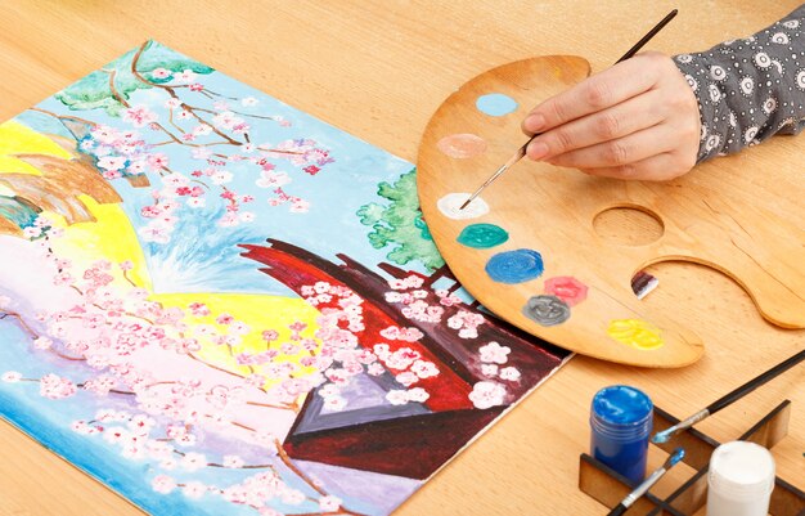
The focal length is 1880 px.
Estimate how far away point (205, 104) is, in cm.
157.3
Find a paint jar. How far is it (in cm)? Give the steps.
Pixel: (621, 430)
Edges: (617, 385), (629, 480)
Size in the image = √((629 − 617)² + (480 − 385)²) = 96 px
Real size ≈ 6.2 cm
Depth = focal length × real size / size in the image = 1880 × 6.2 / 96 = 121.4 cm
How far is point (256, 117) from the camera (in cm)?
155.5
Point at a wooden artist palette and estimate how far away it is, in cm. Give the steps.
Pixel: (569, 242)
Edges: (418, 176), (804, 281)
Size in the image = √((804 − 418)² + (281 − 176)²) = 400 px
Real size ≈ 30.0 cm
Depth = focal length × real size / size in the image = 1880 × 30.0 / 400 = 141.0 cm
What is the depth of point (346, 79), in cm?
160.5
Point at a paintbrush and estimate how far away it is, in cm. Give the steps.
Pixel: (526, 146)
Edges: (459, 210), (675, 9)
Size in the image = √((675 − 459)² + (210 − 9)²) = 295 px
Real size ≈ 22.6 cm
Depth = focal length × real size / size in the image = 1880 × 22.6 / 295 = 144.0 cm
